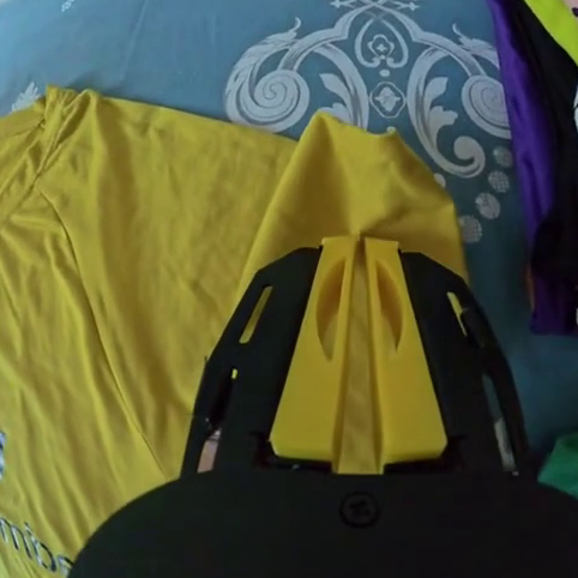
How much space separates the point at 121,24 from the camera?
0.302m

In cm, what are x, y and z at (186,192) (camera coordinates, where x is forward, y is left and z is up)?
(25.4, 8.2, 7.3)

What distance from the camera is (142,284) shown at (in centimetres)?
25.1

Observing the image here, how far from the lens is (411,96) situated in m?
0.231

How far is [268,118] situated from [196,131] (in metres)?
0.062

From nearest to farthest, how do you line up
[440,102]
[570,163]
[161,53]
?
[570,163] < [440,102] < [161,53]

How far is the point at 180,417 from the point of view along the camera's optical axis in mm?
233

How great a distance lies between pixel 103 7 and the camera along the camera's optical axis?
12.43 inches

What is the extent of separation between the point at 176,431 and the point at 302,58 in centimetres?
31.5

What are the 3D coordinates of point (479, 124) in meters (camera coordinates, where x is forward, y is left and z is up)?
(0.218, -0.149, 0.132)

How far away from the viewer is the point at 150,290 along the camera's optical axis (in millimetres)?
250

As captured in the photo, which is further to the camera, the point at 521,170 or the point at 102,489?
the point at 102,489

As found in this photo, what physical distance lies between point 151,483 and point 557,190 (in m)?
0.336

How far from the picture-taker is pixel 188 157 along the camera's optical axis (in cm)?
25.8

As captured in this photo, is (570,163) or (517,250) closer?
(570,163)

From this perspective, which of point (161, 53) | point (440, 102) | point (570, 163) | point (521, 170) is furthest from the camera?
point (161, 53)

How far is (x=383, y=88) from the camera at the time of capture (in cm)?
23.6

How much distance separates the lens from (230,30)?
27.0 centimetres

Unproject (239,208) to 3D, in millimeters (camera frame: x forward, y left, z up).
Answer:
(244, 38, 58)

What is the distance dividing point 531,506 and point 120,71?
0.423m

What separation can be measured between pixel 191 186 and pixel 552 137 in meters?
0.257

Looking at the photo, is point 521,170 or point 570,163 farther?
point 521,170

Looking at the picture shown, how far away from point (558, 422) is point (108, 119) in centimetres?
45.8
